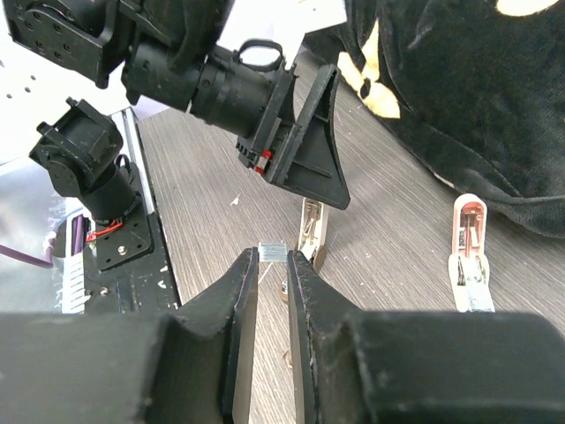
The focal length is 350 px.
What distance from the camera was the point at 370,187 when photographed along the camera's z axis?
0.415m

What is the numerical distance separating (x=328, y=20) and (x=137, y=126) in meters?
0.489

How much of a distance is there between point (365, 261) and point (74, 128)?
33.7 cm

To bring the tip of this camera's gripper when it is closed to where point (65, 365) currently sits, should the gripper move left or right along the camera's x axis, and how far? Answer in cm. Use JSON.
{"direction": "left", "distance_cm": 1.7}

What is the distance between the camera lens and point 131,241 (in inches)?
16.98

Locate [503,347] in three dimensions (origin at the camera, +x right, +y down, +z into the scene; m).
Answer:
(0.021, 0.012, 0.032)

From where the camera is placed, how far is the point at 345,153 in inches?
18.32

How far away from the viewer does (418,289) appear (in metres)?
0.318

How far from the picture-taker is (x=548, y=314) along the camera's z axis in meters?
0.280

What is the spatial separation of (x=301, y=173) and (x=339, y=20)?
0.121 meters

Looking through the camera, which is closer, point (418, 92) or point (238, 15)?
point (418, 92)

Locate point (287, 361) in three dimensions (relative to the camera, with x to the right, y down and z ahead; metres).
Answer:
(0.008, 0.127, 0.301)

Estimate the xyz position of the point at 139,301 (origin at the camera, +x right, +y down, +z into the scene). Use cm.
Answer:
(-15.1, 9.4, 37.8)

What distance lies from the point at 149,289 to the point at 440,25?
419mm

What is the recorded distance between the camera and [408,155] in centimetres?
43.7

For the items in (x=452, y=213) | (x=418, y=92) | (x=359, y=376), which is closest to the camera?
(x=359, y=376)

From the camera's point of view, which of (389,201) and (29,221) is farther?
(29,221)

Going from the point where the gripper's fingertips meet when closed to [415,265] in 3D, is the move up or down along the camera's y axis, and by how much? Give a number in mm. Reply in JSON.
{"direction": "down", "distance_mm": 30}

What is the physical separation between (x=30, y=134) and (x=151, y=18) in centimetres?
22.1

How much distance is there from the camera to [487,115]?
31.7 cm

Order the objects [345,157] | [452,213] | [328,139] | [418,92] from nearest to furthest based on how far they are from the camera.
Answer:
[328,139]
[452,213]
[418,92]
[345,157]

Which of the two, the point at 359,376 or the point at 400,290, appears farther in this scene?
the point at 400,290

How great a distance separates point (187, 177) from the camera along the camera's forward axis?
0.507 metres

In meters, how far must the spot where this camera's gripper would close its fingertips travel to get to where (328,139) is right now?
0.159

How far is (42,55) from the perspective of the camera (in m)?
0.259

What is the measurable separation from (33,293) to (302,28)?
424 millimetres

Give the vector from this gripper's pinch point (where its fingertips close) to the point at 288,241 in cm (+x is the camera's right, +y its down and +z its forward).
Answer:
(1.4, 1.1, 24.0)
